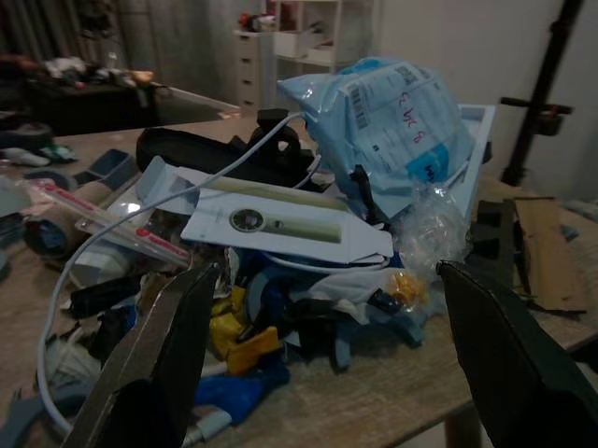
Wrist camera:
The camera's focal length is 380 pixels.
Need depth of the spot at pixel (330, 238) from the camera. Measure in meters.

About 0.295 meters.

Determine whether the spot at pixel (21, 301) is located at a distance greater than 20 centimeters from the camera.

Yes.

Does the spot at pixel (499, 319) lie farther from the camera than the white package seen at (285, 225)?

No.

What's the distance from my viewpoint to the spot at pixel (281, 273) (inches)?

About 11.2 inches.

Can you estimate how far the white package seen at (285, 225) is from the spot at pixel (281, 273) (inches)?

About 1.5 inches.

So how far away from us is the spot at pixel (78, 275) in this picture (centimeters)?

About 30.7 centimeters.

